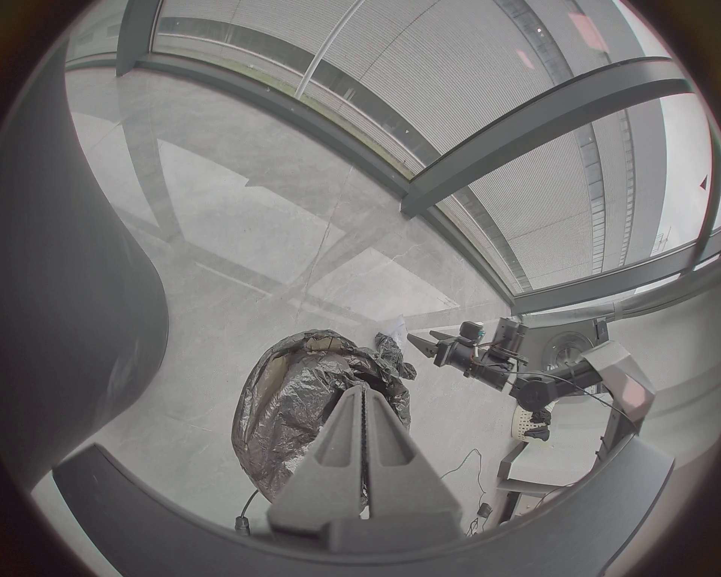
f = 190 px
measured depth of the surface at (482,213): 83.0 centimeters
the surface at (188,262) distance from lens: 32.5 centimeters
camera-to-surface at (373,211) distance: 68.9 centimeters
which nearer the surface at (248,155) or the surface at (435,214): The surface at (248,155)
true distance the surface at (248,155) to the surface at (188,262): 35.5 centimeters
